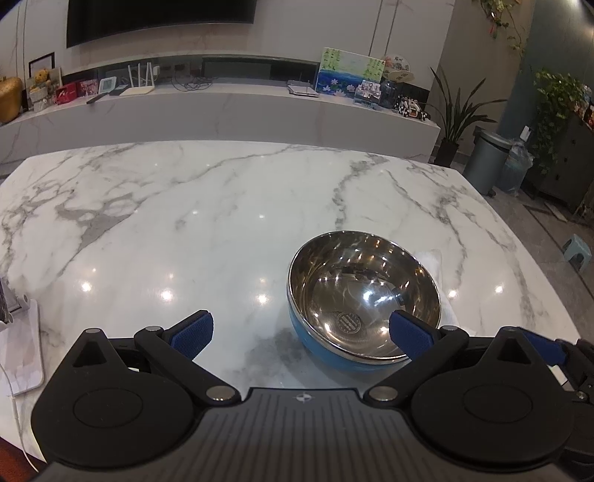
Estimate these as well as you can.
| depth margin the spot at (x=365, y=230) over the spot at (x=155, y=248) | 8.6 cm. |
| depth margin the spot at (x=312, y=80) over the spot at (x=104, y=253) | 116.8 cm. |
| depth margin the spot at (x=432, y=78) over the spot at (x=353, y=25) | 22.5 cm. |
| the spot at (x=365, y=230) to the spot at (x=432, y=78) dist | 165.0 cm. |
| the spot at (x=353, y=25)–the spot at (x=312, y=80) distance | 43.2 cm. |
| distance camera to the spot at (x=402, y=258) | 24.0 cm. |
